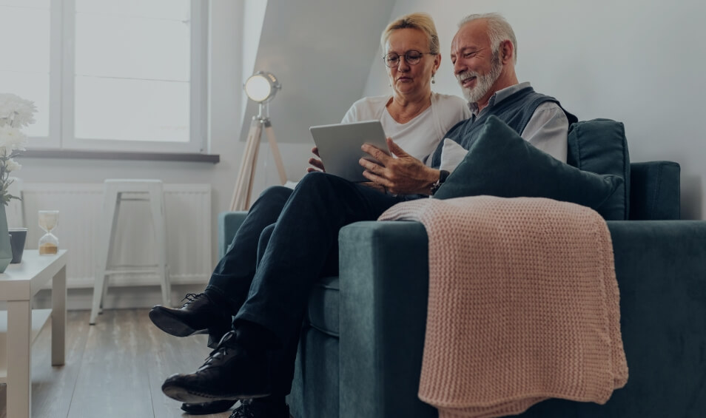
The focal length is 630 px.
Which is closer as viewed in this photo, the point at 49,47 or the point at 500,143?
the point at 500,143

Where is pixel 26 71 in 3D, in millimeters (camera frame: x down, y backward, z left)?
(-792, -3635, 1879)

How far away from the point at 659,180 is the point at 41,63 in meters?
3.39

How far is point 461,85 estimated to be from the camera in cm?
211

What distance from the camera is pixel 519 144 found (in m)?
1.33

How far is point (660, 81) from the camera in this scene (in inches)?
67.5

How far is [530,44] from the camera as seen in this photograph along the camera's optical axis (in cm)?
232

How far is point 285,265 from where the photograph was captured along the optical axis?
1410mm

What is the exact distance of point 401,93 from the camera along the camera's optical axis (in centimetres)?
237

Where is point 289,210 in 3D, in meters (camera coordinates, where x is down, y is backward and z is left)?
(0.00, -1.49, 0.15)

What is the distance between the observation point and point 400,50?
2.35 metres

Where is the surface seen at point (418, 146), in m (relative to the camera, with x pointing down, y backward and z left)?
(-0.23, -2.26, -0.23)

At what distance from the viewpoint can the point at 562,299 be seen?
1188 millimetres

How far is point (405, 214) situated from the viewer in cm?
126

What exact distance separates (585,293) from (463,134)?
97cm

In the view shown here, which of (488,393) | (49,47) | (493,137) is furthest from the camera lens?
(49,47)

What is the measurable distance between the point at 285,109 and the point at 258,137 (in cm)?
41

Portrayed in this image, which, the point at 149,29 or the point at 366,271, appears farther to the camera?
the point at 149,29

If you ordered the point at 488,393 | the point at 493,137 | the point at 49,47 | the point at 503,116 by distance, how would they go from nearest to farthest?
the point at 488,393 < the point at 493,137 < the point at 503,116 < the point at 49,47

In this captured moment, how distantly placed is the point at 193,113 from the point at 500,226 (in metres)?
3.13

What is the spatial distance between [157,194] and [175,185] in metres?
0.29

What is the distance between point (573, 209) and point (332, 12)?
96.6 inches

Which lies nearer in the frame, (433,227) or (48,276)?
(433,227)
